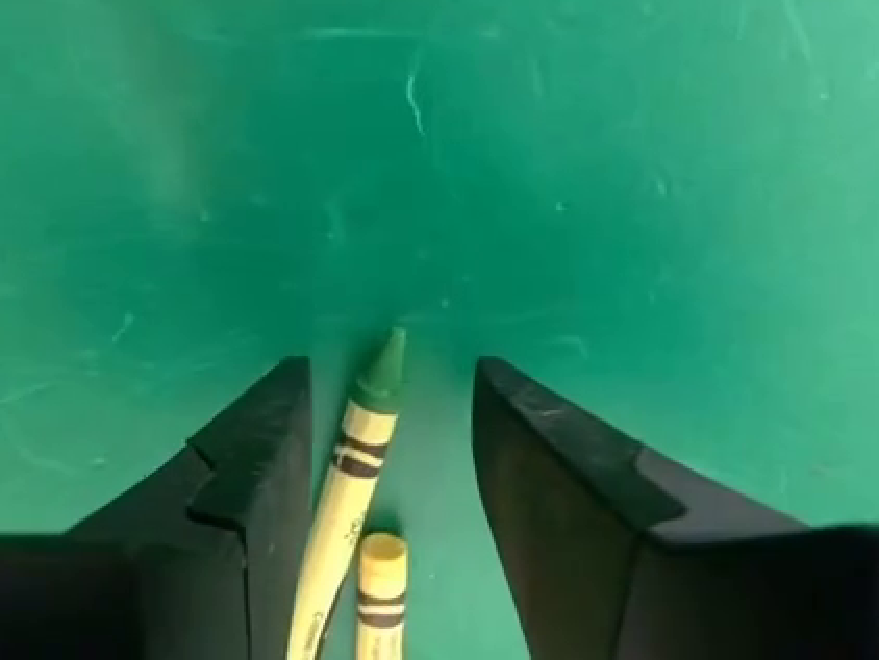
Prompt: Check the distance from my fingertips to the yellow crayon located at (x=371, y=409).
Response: about 7 mm

